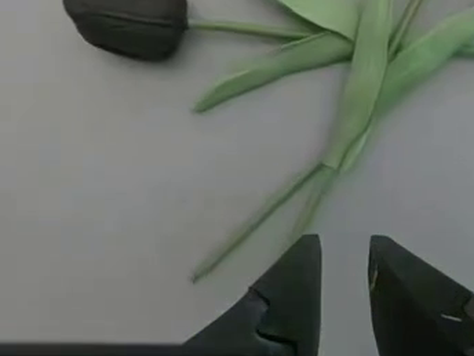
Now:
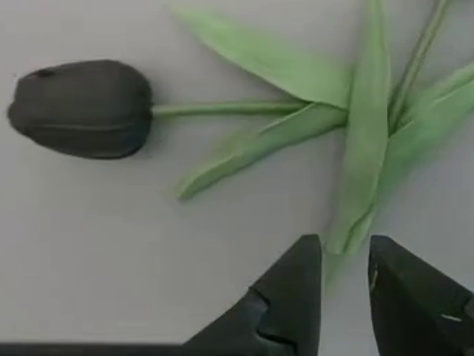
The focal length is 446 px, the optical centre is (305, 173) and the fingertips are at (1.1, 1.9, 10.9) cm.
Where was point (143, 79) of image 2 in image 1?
out of view
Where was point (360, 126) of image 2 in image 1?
[363, 52]
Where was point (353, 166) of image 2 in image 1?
[354, 87]
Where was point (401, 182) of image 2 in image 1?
[395, 108]
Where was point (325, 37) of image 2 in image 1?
out of view
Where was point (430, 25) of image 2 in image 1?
out of view
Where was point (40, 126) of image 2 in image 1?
[91, 11]
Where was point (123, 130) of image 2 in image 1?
[165, 25]
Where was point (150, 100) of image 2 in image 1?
[186, 13]
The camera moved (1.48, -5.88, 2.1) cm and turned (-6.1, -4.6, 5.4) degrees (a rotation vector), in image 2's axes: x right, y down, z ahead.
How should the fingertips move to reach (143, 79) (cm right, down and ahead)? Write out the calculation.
Match in image 1: out of view, so can't triangulate
Depth by eye ≈ 15.7 cm
Right of the camera = (x - centre x) × depth / focal length = (143 - 305) × 15.7 / 446 = -5.7 cm
Down from the camera = (y - centre y) × depth / focal length = (79 - 173) × 15.7 / 446 = -3.3 cm
From the fingertips = (right, down, depth) - fingertips = (-5.7, -3.3, 15.7) - (1.1, 1.9, 10.9) = (-6.8, -5.2, 4.8) cm
Would closing now pinch that exact spot? no
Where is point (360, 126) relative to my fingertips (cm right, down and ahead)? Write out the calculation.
Match in image 1: (363, 52)
Lens distortion: small
Without the rotation = (363, 52) rotated by (6.1, 4.6, -5.4) degrees = (388, -10)
Shift in y = -10 - 126 = -136 px
Pixels from centre = -10 - 173 = -183 px
Depth = (focal length × move down - pixels from centre × move ahead) / shift = (446 × (-5.88) - (-183) × 2.1) / (-136) = (-2622.48 - (-384.3)) / (-136) = -2238.18 / (-136) = 16.5 cm
Right of the camera = (x - centre x) × depth / focal length = (360 - 305) × 16.5 / 446 = 2.0 cm
Down from the camera = (y - centre y) × depth / focal length = (126 - 173) × 16.5 / 446 = -1.7 cm
From the fingertips = (right, down, depth) - fingertips = (2.0, -1.7, 16.5) - (1.1, 1.9, 10.9) = (0.9, -3.6, 5.6) cm
Would closing now pinch that exact spot? no
